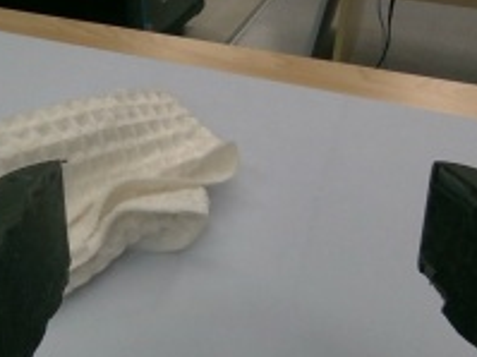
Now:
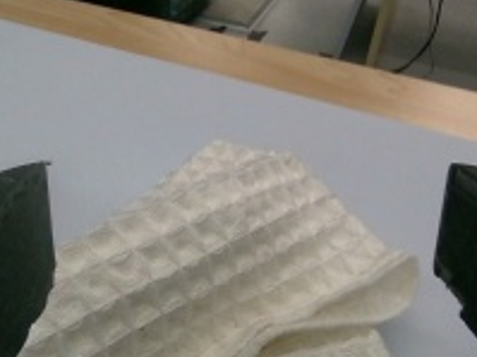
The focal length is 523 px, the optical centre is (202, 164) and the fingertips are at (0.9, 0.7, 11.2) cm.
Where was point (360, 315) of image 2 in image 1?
[192, 179]
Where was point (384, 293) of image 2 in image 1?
[211, 167]
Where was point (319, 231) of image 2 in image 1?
[176, 135]
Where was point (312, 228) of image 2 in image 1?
[170, 132]
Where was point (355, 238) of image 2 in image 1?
[203, 139]
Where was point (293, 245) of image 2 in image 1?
[153, 142]
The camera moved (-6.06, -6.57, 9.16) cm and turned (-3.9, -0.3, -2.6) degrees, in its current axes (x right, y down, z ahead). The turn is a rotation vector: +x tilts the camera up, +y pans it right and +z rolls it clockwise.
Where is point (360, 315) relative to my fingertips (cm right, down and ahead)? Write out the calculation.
Match in image 1: (192, 179)
Lens distortion: small
Corrected for the turn = (192, 179) rotated by (3.9, 0.3, 2.6) degrees = (195, 143)
Parallax in y = 143 - 315 = -172 px
Pixels from centre = 143 - 164 = -21 px
Depth = (focal length · move down - pixels from centre · move ahead) / parallax = (523 · (-6.57) - (-21) · 9.16) / (-172) = (-3436.11 - (-192.36)) / (-172) = -3243.75 / (-172) = 18.9 cm
Right of the camera = (x - centre x) · depth / focal length = (360 - 202) · 18.9 / 523 = 5.7 cm
Down from the camera = (y - centre y) · depth / focal length = (315 - 164) · 18.9 / 523 = 5.5 cm
Offset = (right, down, depth) - fingertips = (5.7, 5.5, 18.9) - (0.9, 0.7, 11.2) = (4.8, 4.8, 7.7) cm
Would closing now pinch that exact spot? no
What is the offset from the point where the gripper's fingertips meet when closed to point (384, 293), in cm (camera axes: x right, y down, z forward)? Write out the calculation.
Match in image 1: (211, 167)
Lens distortion: small
Corrected for the turn = (211, 167) rotated by (3.9, 0.3, 2.6) degrees = (214, 132)
Parallax in x = 214 - 384 = -170 px
Pixels from centre = 214 - 202 = 12 px
Depth = (focal length · move right - pixels from centre · move ahead) / parallax = (523 · (-6.06) - 12 · 9.16) / (-170) = (-3169.38 - 109.92) / (-170) = -3279.3 / (-170) = 19.3 cm
Right of the camera = (x - centre x) · depth / focal length = (384 - 202) · 19.3 / 523 = 6.7 cm
Down from the camera = (y - centre y) · depth / focal length = (293 - 164) · 19.3 / 523 = 4.8 cm
Offset = (right, down, depth) - fingertips = (6.7, 4.8, 19.3) - (0.9, 0.7, 11.2) = (5.8, 4.1, 8.1) cm
Would closing now pinch that exact spot? no
